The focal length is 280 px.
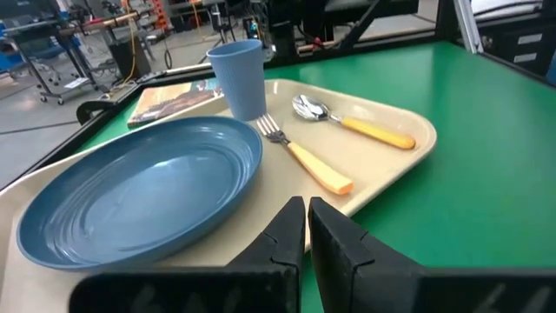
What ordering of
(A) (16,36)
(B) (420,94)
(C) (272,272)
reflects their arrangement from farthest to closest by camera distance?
(A) (16,36)
(B) (420,94)
(C) (272,272)

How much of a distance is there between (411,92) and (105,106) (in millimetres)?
584

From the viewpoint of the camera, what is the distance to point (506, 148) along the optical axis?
0.981 ft

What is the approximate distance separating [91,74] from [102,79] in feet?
0.446

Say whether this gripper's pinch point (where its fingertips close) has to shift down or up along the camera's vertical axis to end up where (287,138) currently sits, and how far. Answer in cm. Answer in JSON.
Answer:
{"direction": "up", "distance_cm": 4.7}

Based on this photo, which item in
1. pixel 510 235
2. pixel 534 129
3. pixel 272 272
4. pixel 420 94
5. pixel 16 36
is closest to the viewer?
pixel 272 272

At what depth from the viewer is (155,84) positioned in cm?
69.2

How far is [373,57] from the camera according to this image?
1.998 feet

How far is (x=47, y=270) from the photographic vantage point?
26.6 cm

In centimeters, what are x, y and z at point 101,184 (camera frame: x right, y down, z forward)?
(-22.3, 3.2, 34.7)

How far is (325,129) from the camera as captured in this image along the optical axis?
38.7 cm

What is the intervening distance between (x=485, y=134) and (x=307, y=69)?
1.267 feet

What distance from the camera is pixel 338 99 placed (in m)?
0.413

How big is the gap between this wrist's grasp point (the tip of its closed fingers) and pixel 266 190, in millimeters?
202

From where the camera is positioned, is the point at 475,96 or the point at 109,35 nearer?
the point at 475,96

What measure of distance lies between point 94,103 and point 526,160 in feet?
2.307

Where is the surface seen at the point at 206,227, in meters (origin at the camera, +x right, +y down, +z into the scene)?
(-0.064, 0.058, 0.241)

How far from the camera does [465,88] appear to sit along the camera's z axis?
42.5cm

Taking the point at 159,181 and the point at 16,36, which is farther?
the point at 16,36

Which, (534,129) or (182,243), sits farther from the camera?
(534,129)

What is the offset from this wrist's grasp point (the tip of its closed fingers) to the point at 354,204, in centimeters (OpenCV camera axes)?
(5.0, 1.8, 11.8)

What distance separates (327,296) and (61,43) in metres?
4.828

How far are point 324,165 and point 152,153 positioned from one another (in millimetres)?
241

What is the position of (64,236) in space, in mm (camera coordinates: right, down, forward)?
(-221, 79, 284)

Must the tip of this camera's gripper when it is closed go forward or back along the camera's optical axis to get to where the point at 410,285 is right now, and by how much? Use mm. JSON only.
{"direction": "back", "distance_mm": 72}

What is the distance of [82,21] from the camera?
3900 mm

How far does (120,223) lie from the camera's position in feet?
0.967
